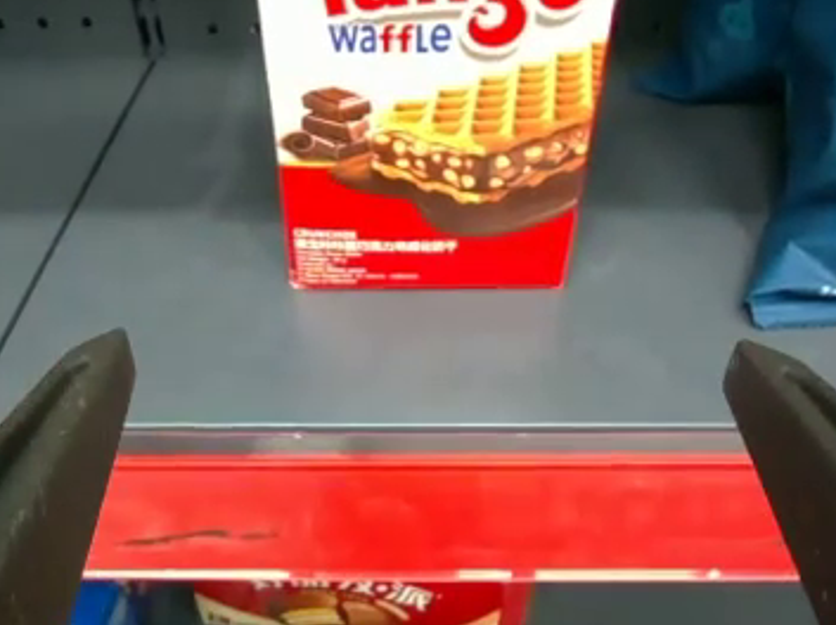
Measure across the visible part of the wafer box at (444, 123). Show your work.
Physical span: about 10.4 cm
Edge pixels: (275, 123), (593, 123)
Apparent span = 593 - 275 = 318 px
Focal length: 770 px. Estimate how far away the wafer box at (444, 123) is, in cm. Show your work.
Depth = focal length * physical span / apparent span = 770 * 10.4 / 318 = 25.2 cm
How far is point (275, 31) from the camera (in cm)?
22.8
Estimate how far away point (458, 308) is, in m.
0.28
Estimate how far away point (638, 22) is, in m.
0.45
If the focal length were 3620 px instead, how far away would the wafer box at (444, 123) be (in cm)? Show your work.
Depth = focal length * physical span / apparent span = 3620 * 10.4 / 318 = 118.4 cm
